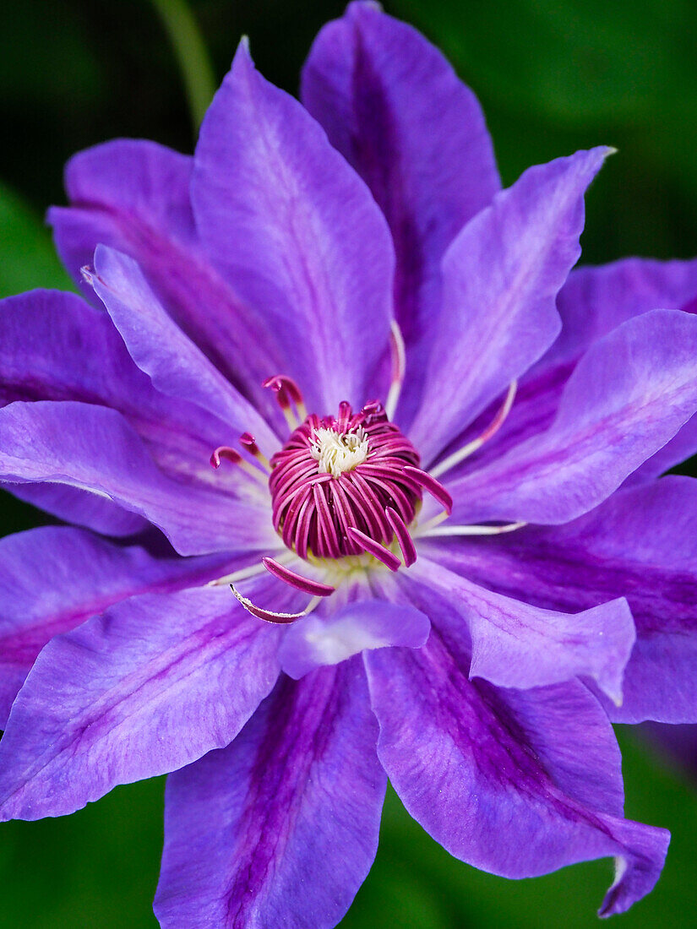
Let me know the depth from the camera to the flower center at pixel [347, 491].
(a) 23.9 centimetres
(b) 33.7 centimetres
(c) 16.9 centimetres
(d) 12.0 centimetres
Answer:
(a)
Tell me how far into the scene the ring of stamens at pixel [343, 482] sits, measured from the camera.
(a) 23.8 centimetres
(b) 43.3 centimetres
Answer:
(a)
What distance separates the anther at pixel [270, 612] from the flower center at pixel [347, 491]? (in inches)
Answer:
0.8 inches
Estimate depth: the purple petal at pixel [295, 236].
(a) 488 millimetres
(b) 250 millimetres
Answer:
(b)
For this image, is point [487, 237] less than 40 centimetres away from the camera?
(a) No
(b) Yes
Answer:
(b)
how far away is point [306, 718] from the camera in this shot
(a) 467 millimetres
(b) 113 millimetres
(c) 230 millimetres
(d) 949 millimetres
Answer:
(c)
